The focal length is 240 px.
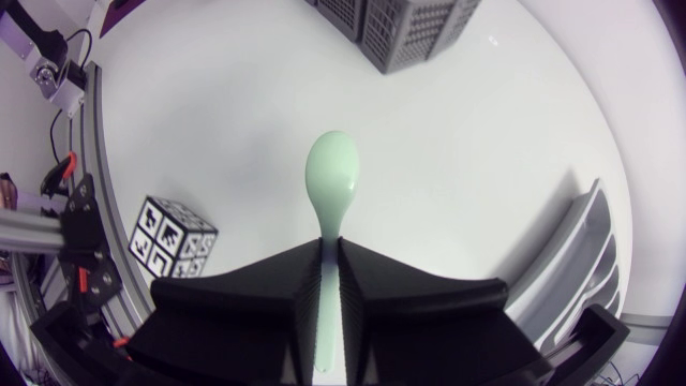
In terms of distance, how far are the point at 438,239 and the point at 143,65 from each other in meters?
0.49

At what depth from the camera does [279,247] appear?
0.743 ft

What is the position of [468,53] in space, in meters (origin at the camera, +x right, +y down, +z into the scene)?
(0.197, -0.186, 0.279)

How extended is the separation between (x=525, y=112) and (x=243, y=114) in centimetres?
38.1

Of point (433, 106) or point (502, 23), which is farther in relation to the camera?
point (502, 23)

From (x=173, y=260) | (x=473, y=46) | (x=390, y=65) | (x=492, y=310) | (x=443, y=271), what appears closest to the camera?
(x=492, y=310)

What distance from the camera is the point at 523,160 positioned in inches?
9.74

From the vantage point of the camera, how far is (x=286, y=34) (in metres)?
0.28

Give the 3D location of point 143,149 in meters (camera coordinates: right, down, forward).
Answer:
(-0.248, -0.041, 0.246)

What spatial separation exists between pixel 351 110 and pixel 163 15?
428 millimetres

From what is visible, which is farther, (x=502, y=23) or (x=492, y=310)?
(x=502, y=23)

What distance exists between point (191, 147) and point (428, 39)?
0.29 metres

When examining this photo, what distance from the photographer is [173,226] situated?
17.0 cm

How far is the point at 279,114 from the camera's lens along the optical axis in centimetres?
25.4

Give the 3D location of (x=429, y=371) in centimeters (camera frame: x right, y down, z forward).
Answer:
(1.6, 3.2, 2.9)

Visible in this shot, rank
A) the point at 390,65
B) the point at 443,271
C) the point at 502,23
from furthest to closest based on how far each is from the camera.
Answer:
the point at 502,23 → the point at 390,65 → the point at 443,271

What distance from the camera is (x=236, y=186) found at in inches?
9.37

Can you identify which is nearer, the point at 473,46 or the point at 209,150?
the point at 209,150

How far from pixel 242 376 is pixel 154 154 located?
307 millimetres

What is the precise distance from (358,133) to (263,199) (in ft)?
0.39

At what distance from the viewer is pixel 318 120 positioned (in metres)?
0.25

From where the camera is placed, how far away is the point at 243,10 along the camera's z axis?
0.29 meters

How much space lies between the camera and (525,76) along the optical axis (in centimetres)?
27.7
